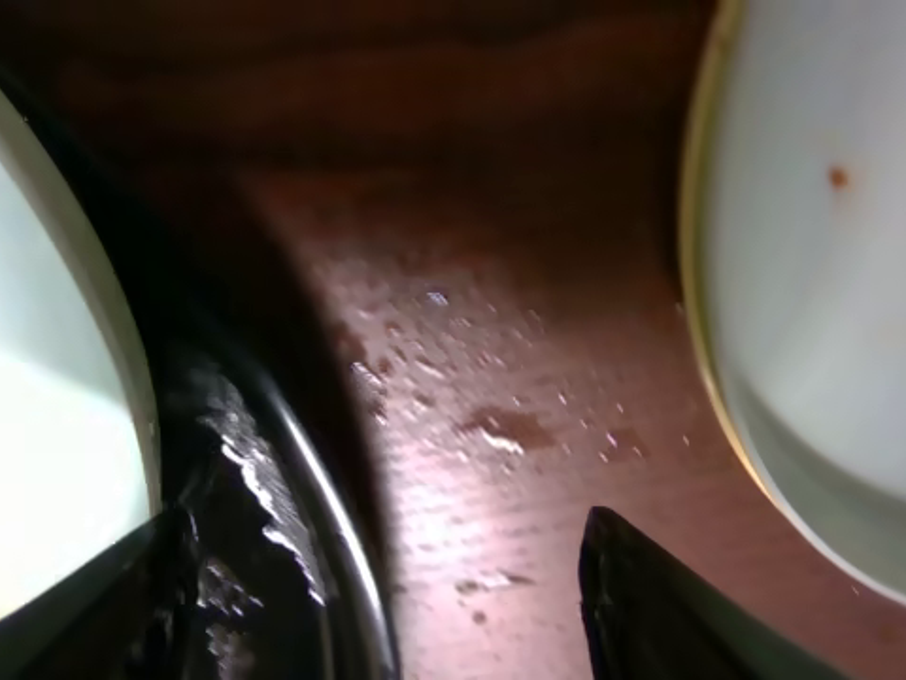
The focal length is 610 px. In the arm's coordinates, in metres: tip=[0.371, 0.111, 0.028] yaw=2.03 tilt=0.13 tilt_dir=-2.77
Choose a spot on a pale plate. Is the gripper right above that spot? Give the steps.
Pale plate: pixel (837, 201)
Spot straight below the gripper: (379, 443)
Error right in the image ≈ 0.080 m
Error up in the image ≈ 0.054 m
Image right, in the arm's axes = (cos(yaw), sin(yaw)) = (cos(2.03), sin(2.03)) = (-0.443, 0.896)
Image up, in the arm's axes = (-sin(yaw), cos(yaw)) = (-0.896, -0.443)
Move = error right · image right + error up · image up = 0.080 · (-0.443, 0.896) + 0.054 · (-0.896, -0.443) = (-0.084, 0.048) m
New position = tip + move = (0.371, 0.111) + (-0.084, 0.048) = (0.287, 0.159) m
Length of the move = √((-0.084)² + 0.048²) = 0.097 m
Lined up (within 0.02 m)? 0.097 ≥ 0.02, so no
